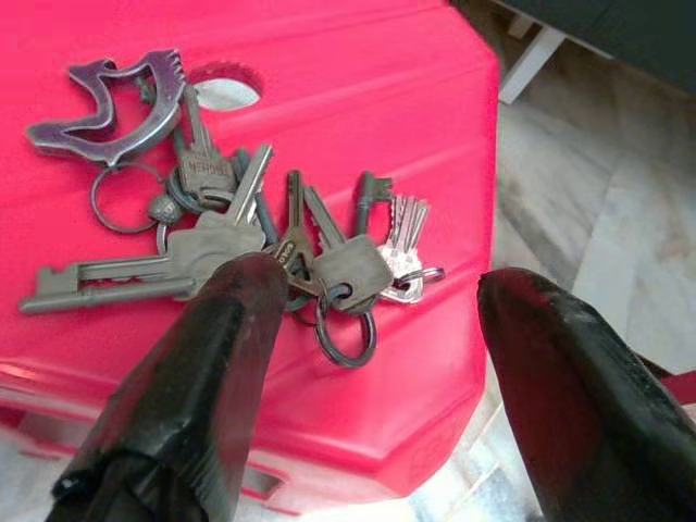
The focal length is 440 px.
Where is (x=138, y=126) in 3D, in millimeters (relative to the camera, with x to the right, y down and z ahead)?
(-64, -40, 136)

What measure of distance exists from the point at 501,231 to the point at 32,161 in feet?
2.441

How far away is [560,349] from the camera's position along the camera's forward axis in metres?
0.067

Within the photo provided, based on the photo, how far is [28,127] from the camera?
0.131m

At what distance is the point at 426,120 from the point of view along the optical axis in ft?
0.658

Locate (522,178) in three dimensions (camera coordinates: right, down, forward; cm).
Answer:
(34.8, -14.7, 84.6)

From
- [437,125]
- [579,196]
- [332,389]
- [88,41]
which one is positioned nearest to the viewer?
[332,389]

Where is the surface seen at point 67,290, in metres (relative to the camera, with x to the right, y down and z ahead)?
(-0.071, 0.009, 0.112)

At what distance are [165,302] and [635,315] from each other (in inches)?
34.77

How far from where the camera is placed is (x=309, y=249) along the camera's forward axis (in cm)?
14.2

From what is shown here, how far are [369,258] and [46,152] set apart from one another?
0.105 meters

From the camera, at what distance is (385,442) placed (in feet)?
0.420

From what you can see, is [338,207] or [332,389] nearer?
[332,389]

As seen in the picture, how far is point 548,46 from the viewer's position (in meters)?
0.798

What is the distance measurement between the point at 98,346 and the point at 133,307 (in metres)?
0.013

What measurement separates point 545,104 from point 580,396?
3.463 feet

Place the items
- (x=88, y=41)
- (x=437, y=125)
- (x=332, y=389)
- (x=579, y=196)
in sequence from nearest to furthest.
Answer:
(x=332, y=389)
(x=88, y=41)
(x=437, y=125)
(x=579, y=196)

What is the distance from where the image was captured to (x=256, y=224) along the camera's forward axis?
13.7 centimetres

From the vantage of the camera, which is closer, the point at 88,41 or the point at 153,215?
the point at 153,215

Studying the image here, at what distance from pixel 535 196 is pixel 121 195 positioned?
83.0cm

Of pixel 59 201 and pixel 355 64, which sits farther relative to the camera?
pixel 355 64

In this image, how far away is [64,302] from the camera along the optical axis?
0.110 m

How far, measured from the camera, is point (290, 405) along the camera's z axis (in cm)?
12.4
